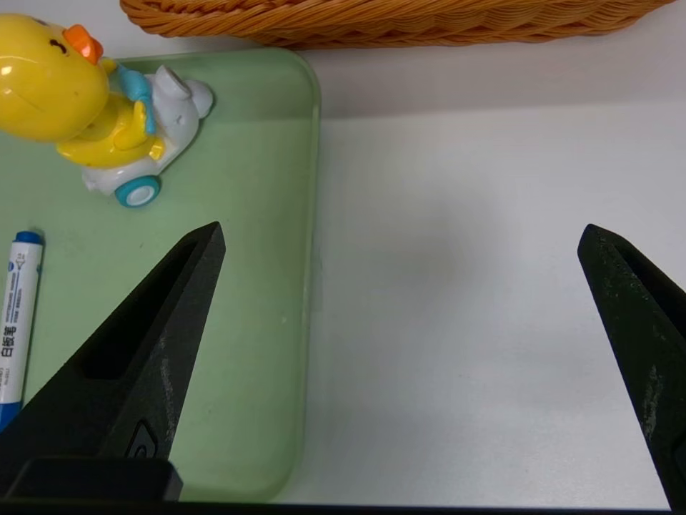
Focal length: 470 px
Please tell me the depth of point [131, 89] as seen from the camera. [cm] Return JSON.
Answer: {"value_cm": 24.6}
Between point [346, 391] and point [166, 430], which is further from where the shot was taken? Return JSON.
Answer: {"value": "point [346, 391]"}
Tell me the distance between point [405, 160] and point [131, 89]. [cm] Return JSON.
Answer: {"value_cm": 15.2}
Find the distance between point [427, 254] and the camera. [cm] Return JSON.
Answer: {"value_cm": 25.7}
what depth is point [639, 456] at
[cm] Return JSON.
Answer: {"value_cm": 21.8}
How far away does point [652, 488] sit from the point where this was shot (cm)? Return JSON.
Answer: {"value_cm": 21.4}
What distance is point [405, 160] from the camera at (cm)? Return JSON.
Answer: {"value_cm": 27.0}
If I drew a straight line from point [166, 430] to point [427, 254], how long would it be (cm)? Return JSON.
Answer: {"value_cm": 18.8}
